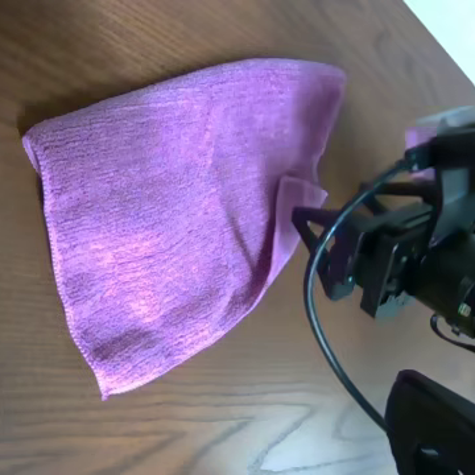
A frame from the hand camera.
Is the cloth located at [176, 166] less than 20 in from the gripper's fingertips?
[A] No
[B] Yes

B

